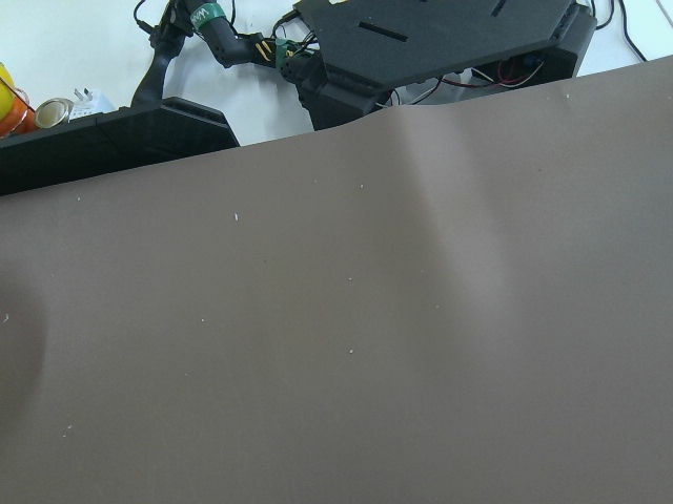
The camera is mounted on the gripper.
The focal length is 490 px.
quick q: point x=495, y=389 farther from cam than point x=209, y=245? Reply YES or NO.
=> NO
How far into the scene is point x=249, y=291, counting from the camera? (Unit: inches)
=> 15.8 inches
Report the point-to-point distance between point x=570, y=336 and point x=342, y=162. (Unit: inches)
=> 9.2 inches
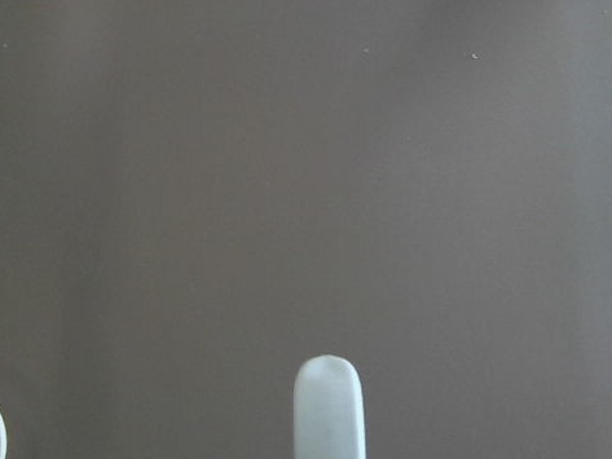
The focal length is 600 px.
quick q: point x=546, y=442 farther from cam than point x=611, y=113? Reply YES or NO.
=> NO
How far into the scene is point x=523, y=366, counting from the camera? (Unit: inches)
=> 13.6 inches
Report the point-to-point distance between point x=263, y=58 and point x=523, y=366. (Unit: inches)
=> 9.2 inches
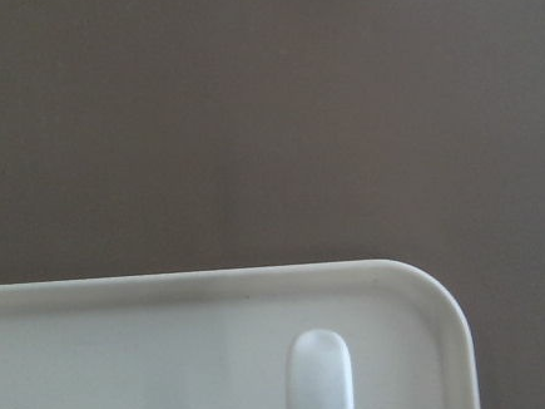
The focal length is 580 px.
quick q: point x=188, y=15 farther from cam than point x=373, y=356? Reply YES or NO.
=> YES
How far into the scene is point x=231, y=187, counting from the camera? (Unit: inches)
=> 9.6 inches
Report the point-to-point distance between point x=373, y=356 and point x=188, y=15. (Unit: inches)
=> 6.6 inches
